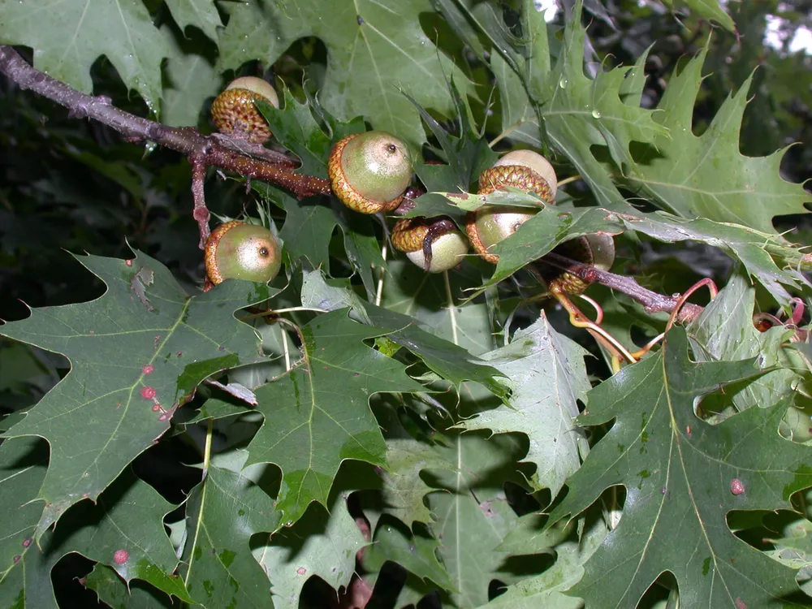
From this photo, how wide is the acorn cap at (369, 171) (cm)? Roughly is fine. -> Around 2 cm, I'd say.
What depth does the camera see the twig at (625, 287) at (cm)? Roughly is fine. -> Depth: 29 cm.
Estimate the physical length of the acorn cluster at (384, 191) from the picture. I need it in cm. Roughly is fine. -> It comes to about 11 cm.
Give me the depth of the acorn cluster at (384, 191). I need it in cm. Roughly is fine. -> I'd say 28 cm.
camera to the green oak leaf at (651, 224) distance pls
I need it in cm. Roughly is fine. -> It's 25 cm away.
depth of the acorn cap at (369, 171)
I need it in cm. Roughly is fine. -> 27 cm or so.
